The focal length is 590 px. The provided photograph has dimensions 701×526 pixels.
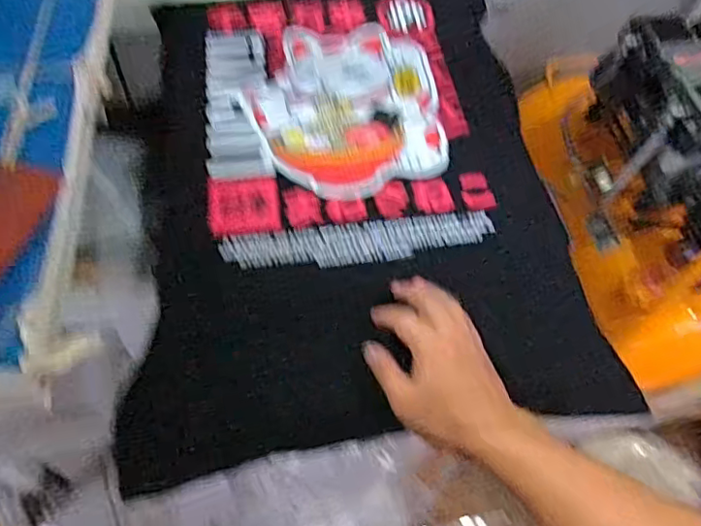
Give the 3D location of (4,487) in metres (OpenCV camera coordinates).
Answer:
(-0.730, 0.474, 1.310)

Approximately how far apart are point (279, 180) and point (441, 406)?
0.306m

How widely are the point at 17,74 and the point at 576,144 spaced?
3.247ft

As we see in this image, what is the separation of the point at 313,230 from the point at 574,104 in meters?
0.819

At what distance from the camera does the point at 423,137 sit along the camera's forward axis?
2.199ft

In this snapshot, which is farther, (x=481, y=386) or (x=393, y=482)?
(x=393, y=482)

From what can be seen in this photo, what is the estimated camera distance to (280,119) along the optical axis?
686 mm

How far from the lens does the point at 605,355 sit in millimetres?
585

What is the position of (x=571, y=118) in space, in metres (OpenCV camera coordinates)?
(0.451, -0.293, 1.172)

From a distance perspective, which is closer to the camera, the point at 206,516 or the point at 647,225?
the point at 647,225

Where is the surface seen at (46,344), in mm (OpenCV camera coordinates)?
(-206, 55, 415)

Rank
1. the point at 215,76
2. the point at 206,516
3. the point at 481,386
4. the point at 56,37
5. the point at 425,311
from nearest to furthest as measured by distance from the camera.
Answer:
the point at 481,386 → the point at 425,311 → the point at 56,37 → the point at 215,76 → the point at 206,516

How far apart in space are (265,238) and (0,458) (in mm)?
1068

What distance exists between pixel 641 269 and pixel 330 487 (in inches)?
31.32

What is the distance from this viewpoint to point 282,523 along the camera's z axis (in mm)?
1301

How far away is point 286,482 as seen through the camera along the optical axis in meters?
1.328

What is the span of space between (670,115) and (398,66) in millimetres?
477

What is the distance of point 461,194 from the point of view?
2.052 ft

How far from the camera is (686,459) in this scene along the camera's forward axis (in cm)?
130.0

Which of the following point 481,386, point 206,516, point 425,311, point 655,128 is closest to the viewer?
point 481,386

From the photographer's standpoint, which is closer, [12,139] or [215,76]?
[12,139]

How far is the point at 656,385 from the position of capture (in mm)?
1207

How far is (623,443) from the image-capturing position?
135.7cm
